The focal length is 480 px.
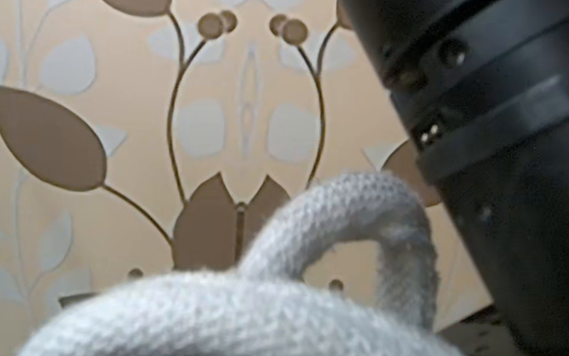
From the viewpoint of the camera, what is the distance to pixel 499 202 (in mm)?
92

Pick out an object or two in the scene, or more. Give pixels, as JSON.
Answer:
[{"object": "pale woven strap handle", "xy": [207, 316]}]

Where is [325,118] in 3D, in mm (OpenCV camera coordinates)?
(45, -66, 537)

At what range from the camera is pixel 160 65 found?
50.0cm

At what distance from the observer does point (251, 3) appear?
19.42 inches

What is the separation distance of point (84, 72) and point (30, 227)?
0.179 metres

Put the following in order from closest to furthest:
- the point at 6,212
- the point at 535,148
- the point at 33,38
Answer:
the point at 535,148, the point at 33,38, the point at 6,212

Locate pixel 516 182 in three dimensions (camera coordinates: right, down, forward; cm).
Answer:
(4.0, 0.0, 8.8)

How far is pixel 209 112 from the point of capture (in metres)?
0.521

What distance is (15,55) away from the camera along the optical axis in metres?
0.480

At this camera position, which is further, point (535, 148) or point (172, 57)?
point (172, 57)

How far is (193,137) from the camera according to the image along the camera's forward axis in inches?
20.73

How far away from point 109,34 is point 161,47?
0.191ft

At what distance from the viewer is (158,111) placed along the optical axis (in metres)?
0.514

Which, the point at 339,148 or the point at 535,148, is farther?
the point at 339,148

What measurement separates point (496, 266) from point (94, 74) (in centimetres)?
48.4

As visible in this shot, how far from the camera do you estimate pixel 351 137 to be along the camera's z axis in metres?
0.547

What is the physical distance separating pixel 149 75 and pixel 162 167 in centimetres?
9.8
